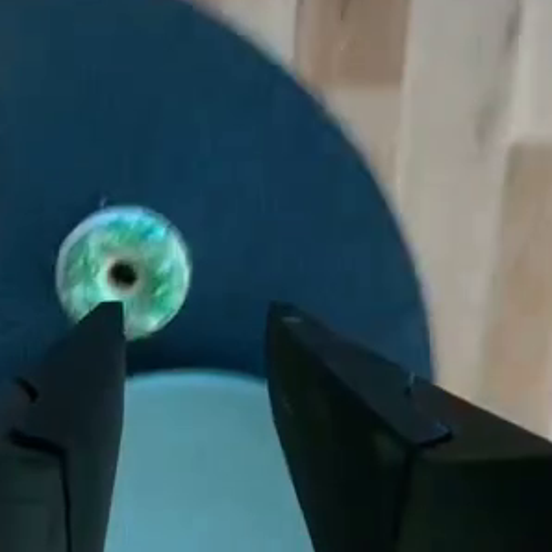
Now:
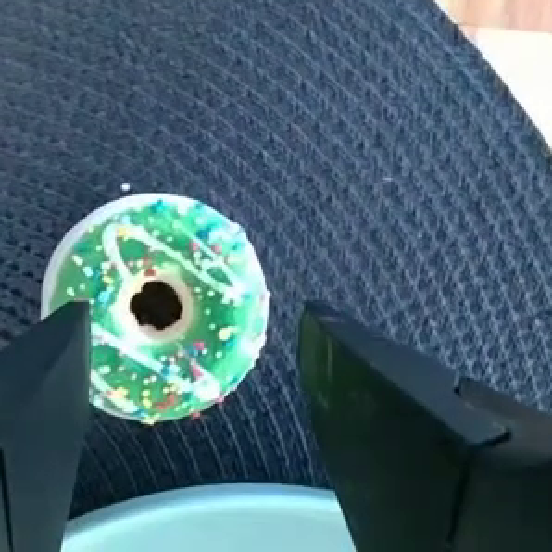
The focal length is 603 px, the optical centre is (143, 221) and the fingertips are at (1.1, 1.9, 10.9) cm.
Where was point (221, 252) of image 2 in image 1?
[152, 246]
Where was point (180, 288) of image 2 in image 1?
[130, 266]
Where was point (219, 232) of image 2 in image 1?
[153, 235]
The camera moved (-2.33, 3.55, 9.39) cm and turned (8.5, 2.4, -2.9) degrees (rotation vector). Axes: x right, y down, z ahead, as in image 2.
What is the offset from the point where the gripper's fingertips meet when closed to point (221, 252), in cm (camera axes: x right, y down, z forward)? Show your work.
Match in image 1: (152, 246)
Lens distortion: small
Corrected for the turn = (152, 246) rotated by (-8.5, -2.4, 2.9) degrees = (123, 337)
Shift in x = 123 − 221 = -98 px
Pixels from centre = 123 − 143 = -20 px
Depth = (focal length × move right − pixels from centre × move ahead) ÷ shift = (603 × (-2.33) − (-20) × 9.39) ÷ (-98) = (-1404.99 − (-187.8)) ÷ (-98) = -1217.19 ÷ (-98) = 12.4 cm
Right of the camera = (x − centre x) × depth ÷ focal length = (221 − 143) × 12.4 ÷ 603 = 1.6 cm
Down from the camera = (y − centre y) × depth ÷ focal length = (252 − 221) × 12.4 ÷ 603 = 0.6 cm
Offset = (right, down, depth) − fingertips = (1.6, 0.6, 12.4) − (1.1, 1.9, 10.9) = (0.5, -1.3, 1.5) cm
Would the fingertips close on that exact spot? no
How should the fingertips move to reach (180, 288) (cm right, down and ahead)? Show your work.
Match in image 1: (130, 266)
Lens distortion: small
Corrected for the turn = (130, 266) rotated by (-8.5, -2.4, 2.9) degrees = (99, 356)
Shift in x = 99 − 180 = -81 px
Pixels from centre = 99 − 143 = -44 px
Depth = (focal length × move right − pixels from centre × move ahead) ÷ shift = (603 × (-2.33) − (-44) × 9.39) ÷ (-81) = (-1404.99 − (-413.16)) ÷ (-81) = -991.83 ÷ (-81) = 12.2 cm
Right of the camera = (x − centre x) × depth ÷ focal length = (180 − 143) × 12.2 ÷ 603 = 0.7 cm
Down from the camera = (y − centre y) × depth ÷ focal length = (288 − 221) × 12.2 ÷ 603 = 1.4 cm
Offset = (right, down, depth) − fingertips = (0.7, 1.4, 12.2) − (1.1, 1.9, 10.9) = (-0.4, -0.5, 1.3) cm
Would the fingertips close on that exact spot? maybe
